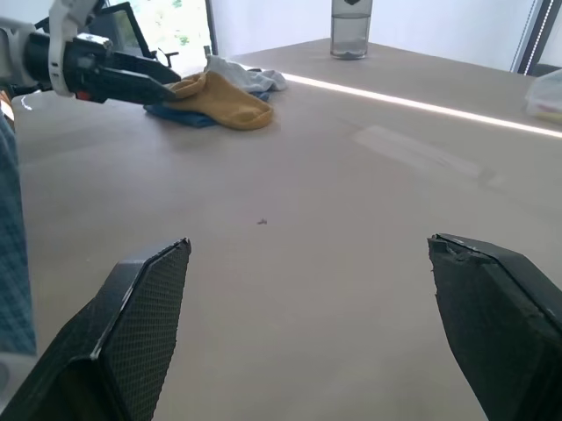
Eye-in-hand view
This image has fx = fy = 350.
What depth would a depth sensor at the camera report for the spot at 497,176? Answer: 34 centimetres
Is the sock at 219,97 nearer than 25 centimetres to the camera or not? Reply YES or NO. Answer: NO
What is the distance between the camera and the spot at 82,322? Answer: 6 centimetres
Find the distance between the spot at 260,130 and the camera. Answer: 46 centimetres
